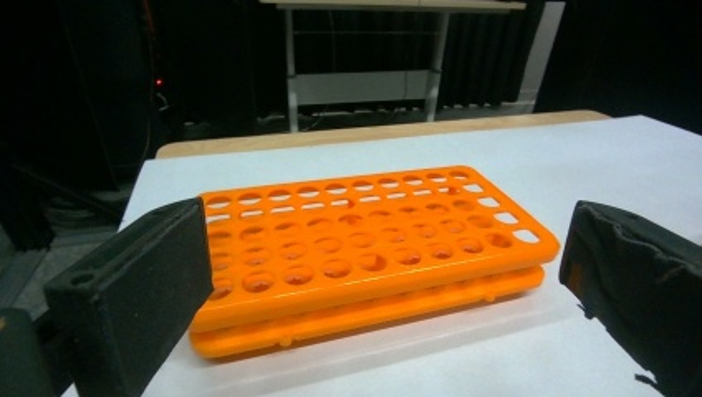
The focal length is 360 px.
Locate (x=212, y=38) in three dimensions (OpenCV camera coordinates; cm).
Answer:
(-62.6, -72.6, 161.4)

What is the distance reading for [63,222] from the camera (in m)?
1.325

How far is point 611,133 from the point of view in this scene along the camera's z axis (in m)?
0.563

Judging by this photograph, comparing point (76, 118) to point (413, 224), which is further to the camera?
point (76, 118)

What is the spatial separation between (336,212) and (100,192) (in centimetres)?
141.5

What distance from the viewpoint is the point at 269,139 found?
53.2cm

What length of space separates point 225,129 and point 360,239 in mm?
1791

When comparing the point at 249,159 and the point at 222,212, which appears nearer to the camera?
the point at 222,212

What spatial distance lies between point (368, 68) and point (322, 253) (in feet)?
6.749

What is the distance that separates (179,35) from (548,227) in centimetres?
192.5

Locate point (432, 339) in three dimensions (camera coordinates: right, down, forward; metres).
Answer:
(0.052, 0.090, 0.230)

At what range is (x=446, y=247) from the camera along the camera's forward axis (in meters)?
0.238

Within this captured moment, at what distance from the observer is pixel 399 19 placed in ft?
6.595

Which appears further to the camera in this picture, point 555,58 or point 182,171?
point 555,58

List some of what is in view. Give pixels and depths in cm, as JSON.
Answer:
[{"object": "rack", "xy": [365, 248], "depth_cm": 23.2}]

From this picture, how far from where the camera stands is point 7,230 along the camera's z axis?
1.154m

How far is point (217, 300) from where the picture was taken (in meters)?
0.193

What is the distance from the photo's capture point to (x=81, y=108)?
1.183 meters
